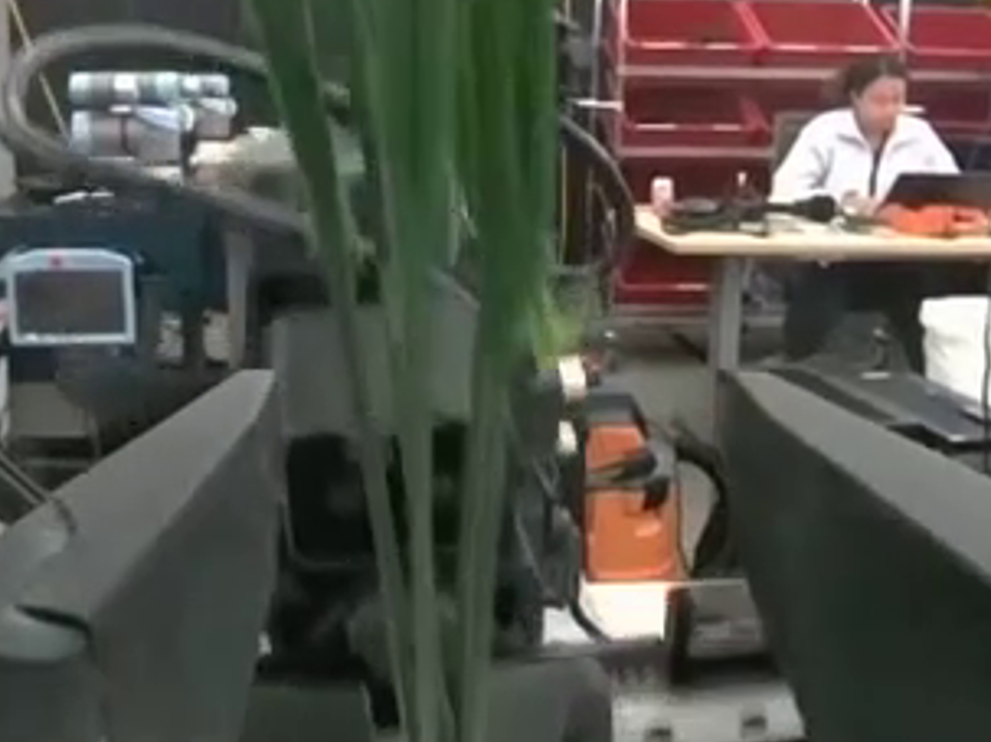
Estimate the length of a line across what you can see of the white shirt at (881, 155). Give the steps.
Actual size ≈ 49.3 cm
Edge pixels: (786, 155), (950, 155)
Size in pixels = 950 - 786 = 164 px
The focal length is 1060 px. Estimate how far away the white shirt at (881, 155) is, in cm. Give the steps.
Distance from the camera = focal length × actual size / size in pixels = 1060 × 49.3 / 164 = 318.6 cm
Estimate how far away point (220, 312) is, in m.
2.695
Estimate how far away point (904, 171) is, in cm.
322.4
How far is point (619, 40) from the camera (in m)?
4.004
